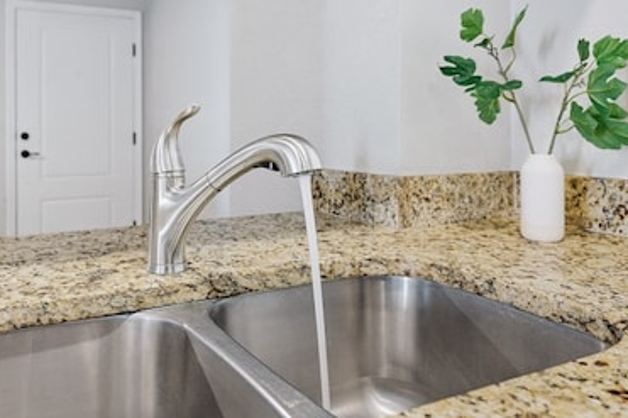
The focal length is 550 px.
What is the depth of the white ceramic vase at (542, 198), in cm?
98.1
